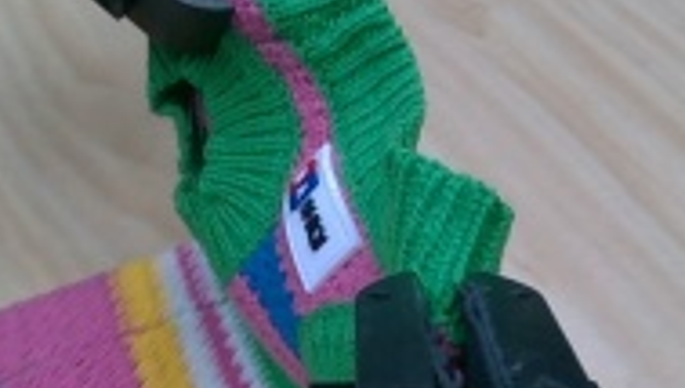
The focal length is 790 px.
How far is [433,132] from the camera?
1.042 feet

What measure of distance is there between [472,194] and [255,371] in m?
0.118

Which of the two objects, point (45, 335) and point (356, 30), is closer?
point (356, 30)

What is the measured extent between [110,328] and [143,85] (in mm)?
125

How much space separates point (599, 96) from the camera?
337mm

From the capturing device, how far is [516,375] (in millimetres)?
77

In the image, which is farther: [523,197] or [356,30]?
[523,197]

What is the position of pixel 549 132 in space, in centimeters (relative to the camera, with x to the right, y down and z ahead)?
(8.4, -2.4, 31.9)

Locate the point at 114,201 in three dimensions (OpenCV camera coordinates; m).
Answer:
(-0.080, 0.003, 0.284)

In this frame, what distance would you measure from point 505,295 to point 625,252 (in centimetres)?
19.4

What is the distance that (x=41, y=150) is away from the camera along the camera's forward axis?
30.1 centimetres

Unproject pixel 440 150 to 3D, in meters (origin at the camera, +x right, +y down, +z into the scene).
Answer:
(0.038, -0.016, 0.309)

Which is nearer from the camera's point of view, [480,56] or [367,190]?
[367,190]

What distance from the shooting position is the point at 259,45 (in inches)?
7.07

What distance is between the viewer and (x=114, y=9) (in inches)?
7.00

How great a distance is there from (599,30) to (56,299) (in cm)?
26.8

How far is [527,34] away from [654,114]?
73 millimetres

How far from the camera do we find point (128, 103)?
32.2 centimetres

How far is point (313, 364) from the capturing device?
14.1cm

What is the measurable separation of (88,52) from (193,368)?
173mm

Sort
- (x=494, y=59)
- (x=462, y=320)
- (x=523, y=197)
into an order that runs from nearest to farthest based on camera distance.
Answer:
(x=462, y=320) < (x=523, y=197) < (x=494, y=59)

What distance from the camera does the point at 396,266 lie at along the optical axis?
0.127m

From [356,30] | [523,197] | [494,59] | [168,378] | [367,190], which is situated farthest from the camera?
[494,59]
